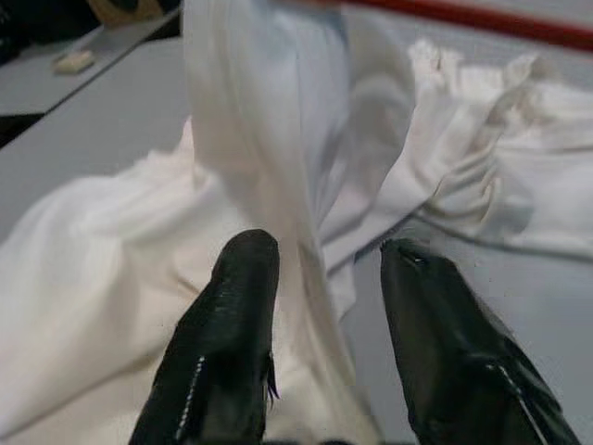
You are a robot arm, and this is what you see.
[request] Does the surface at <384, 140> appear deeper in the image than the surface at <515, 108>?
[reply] no
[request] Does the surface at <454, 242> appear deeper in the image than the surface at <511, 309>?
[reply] yes
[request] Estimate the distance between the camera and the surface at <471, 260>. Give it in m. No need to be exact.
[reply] 0.18 metres
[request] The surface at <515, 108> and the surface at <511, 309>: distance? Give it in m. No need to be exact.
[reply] 0.13 metres
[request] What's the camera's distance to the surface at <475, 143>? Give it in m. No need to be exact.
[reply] 0.17 metres
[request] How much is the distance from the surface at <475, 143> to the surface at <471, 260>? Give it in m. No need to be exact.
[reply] 0.06 metres
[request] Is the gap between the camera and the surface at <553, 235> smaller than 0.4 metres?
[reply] yes
